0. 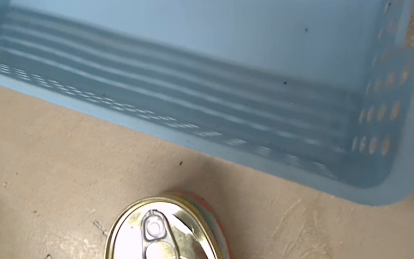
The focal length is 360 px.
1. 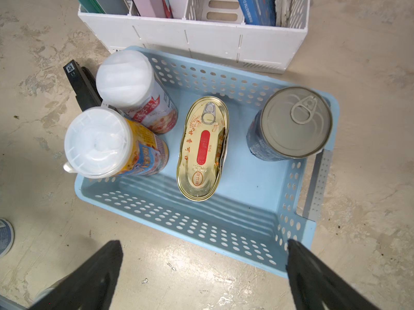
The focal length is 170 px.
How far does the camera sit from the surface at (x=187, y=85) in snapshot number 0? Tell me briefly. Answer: About 24.9 cm from the camera.
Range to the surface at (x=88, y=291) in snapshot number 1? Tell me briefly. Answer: Looks like 7.0 cm.
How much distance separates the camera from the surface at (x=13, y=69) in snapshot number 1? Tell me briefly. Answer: About 36.8 cm.
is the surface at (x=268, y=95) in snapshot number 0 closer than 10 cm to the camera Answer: Nope
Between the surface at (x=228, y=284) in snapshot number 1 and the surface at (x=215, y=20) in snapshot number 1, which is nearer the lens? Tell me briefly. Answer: The surface at (x=228, y=284) in snapshot number 1.
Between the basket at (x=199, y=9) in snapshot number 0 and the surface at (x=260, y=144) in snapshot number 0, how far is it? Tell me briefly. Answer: Around 9.7 cm, point to point.
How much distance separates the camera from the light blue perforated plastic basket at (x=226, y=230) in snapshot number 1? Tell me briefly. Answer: Looks like 27.4 cm.
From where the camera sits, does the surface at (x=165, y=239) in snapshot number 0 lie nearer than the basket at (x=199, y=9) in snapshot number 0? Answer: Yep
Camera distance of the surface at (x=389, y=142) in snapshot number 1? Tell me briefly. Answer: Maybe 28.8 cm.
